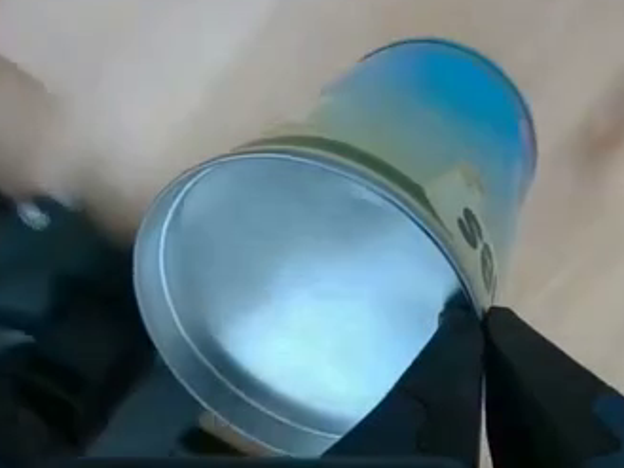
Query: Is the blue can @ <346, 268> farther from the camera than the spot at pixel <181, 97>, or is it the other way around? Tell me briefly.
Result: the spot at pixel <181, 97>
Query: distance from camera to the spot at pixel <556, 78>? Give it in millimetres. No need to be exact. Tell me briefly.
Result: 268 mm or so.
Query: Could you check which is nearer to the camera, the spot at pixel <55, 357> or the spot at pixel <442, 271>? Tell me briefly.
Result: The spot at pixel <442, 271>, it seems.
Query: Tell me how far into the scene the spot at pixel <12, 54> sits, measured from the camera. Give it in millimetres. No need to be exact. Tell me briefly.
Result: 301 mm, roughly.
Query: camera to the spot at pixel <484, 228> distance pls
Give it in millimetres. No need to be exact. Tell me briefly.
Result: Somewhere near 110 mm.
